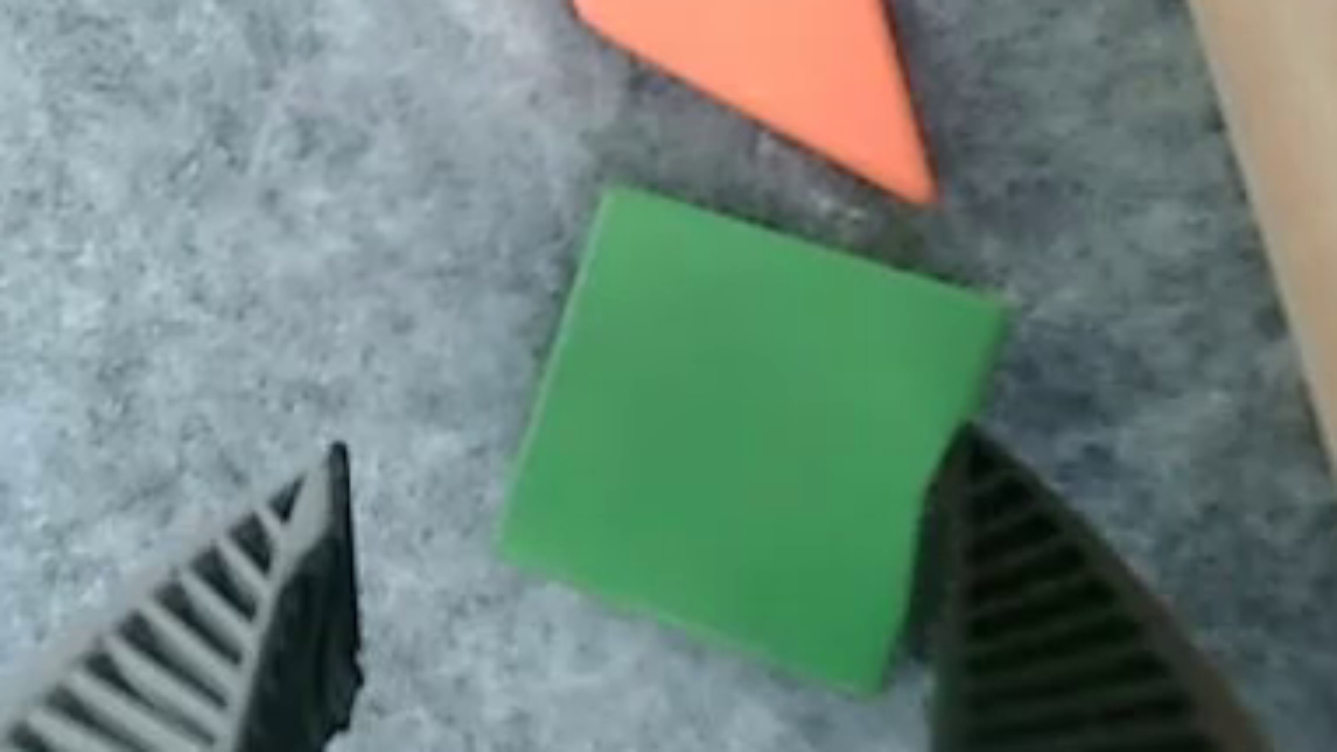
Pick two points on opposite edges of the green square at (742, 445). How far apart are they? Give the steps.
Real size ≈ 3.5 cm
Edges: (682, 626), (810, 245)
Size in the image = sqrt((810 - 682)^2 + (626 - 245)^2) = 402 px
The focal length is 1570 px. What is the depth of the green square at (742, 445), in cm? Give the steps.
Depth = focal length * real size / size in the image = 1570 * 3.5 / 402 = 13.7 cm
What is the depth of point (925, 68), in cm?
14.1
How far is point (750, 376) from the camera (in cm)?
13.5
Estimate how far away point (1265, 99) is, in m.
0.126
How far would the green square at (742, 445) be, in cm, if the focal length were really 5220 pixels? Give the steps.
Depth = focal length * real size / size in the image = 5220 * 3.5 / 402 = 45.4 cm
